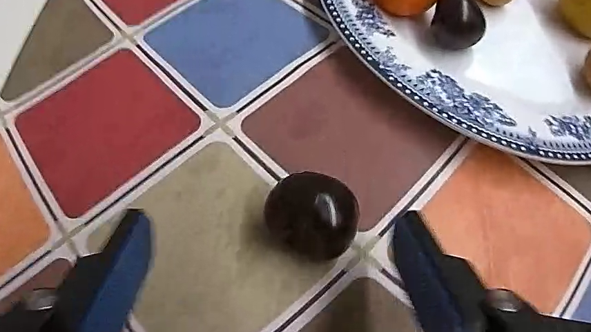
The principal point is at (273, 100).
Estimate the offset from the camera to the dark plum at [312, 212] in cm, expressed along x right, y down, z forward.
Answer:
(1.2, 3.1, 12.4)
